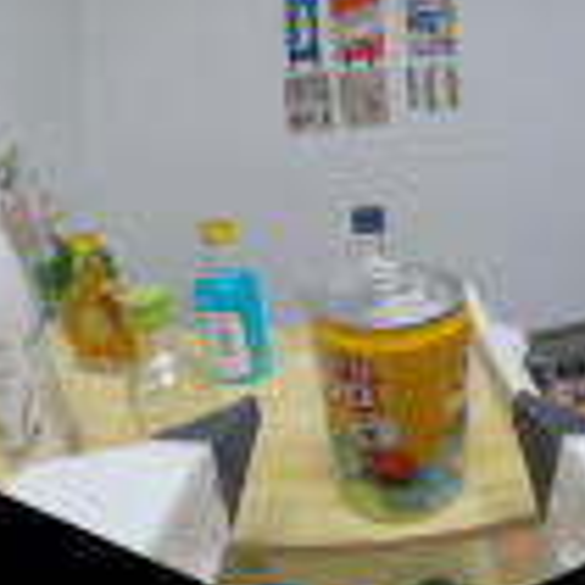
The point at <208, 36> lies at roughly 175.3 centimetres from the camera.
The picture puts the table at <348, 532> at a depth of 17.9 centimetres.
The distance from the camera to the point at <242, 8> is 169.7 centimetres.
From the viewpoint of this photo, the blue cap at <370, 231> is 26.1 centimetres away.
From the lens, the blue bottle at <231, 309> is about 27.4 centimetres away.
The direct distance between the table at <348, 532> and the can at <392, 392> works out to 7.3 centimetres.
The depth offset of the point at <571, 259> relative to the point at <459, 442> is 180.2 centimetres.
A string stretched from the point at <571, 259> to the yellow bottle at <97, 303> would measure 217.3 centimetres.
